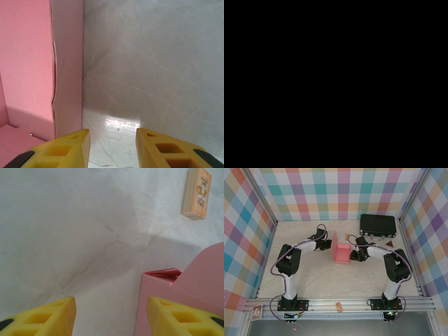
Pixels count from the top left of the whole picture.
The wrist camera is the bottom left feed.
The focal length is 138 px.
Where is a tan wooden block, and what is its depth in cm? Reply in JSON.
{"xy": [196, 192], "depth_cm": 16.5}
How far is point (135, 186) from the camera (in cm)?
14.0
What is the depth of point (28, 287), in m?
0.099
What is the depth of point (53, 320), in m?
0.062
